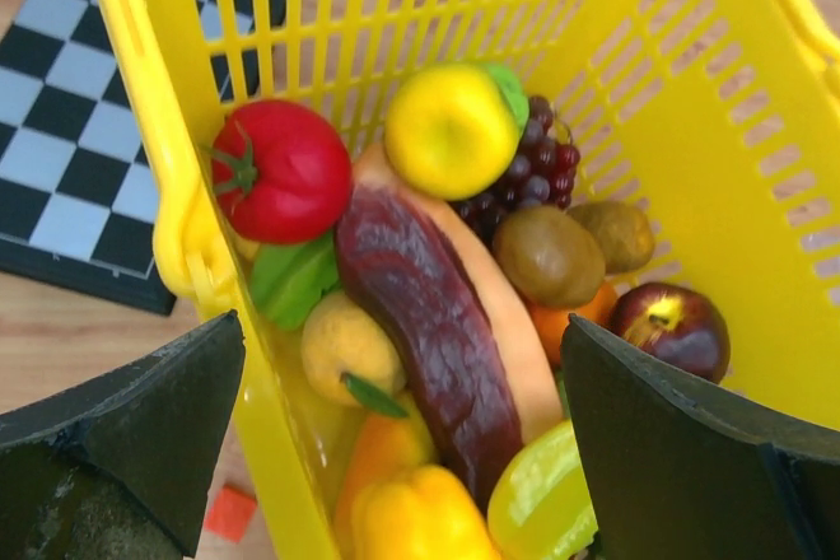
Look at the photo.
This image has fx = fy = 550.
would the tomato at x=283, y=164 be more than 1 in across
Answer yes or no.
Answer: yes
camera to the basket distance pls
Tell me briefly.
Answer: The depth at the basket is 12.5 in.
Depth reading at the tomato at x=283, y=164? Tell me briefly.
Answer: The tomato at x=283, y=164 is at a depth of 11.3 in.
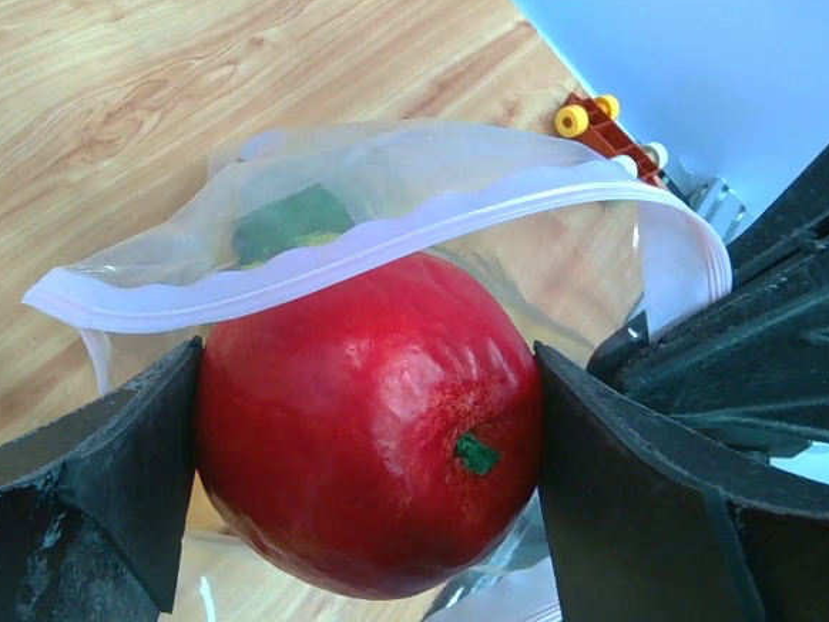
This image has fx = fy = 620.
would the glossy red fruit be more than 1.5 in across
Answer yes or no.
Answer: yes
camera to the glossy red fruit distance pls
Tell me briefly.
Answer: The depth at the glossy red fruit is 4.2 in.
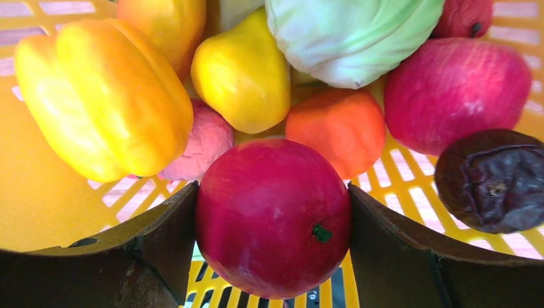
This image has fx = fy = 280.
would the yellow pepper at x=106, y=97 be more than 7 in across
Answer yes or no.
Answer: no
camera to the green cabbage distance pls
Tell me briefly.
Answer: The depth at the green cabbage is 5.2 in.
